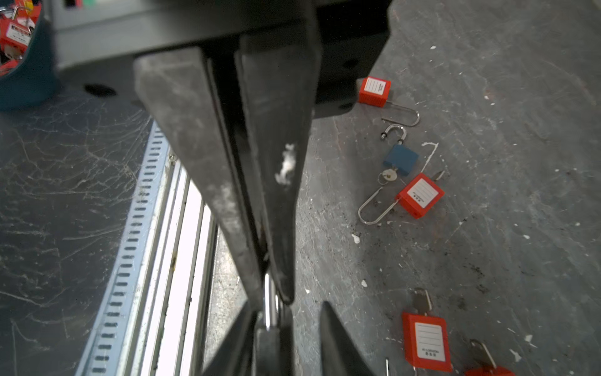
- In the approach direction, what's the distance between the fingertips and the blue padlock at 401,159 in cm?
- ~22.8 centimeters
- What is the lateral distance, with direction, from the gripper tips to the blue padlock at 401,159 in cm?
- 16.9 centimeters right
